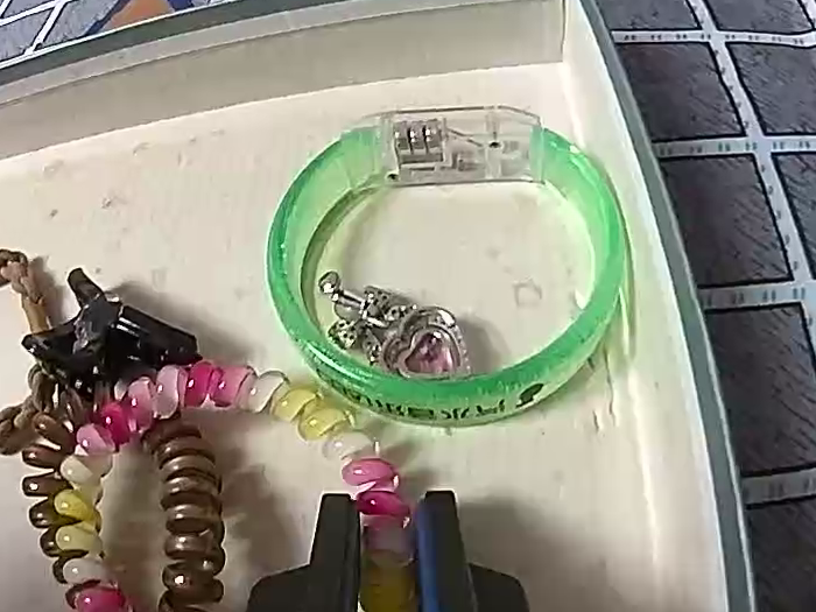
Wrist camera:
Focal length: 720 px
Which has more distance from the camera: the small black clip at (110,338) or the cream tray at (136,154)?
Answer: the cream tray
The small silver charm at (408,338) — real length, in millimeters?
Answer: approximately 28mm
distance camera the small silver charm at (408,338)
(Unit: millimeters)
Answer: approximately 140mm
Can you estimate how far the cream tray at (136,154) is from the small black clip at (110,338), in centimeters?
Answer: approximately 7.4cm
